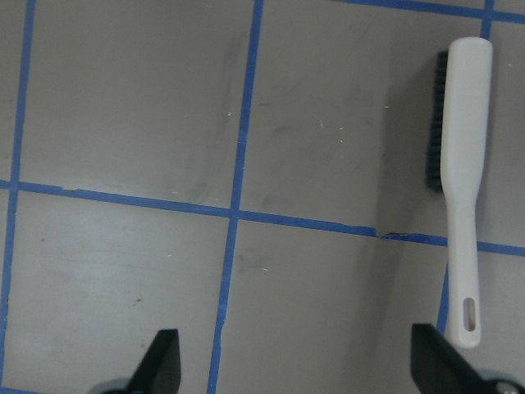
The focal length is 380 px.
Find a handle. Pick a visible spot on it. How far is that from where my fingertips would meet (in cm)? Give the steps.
Where the fingertips would meet: pixel (292, 335), depth ≈ 16.0 cm
Handle: pixel (463, 324), depth ≈ 32.3 cm
Forward = object depth - fingertip depth = 32.3 - 16.0 = 16.3 cm
Right of the fingertips ≈ 15.8 cm
Down from the fingertips ≈ 5.0 cm
Straight-line distance = sqrt(forward^2 + right^2 + down^2) = sqrt(16.3^2 + 15.8^2 + 5.0^2) = 23.2 cm
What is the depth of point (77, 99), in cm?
40.8
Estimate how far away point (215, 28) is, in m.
0.398
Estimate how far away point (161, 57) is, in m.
0.402
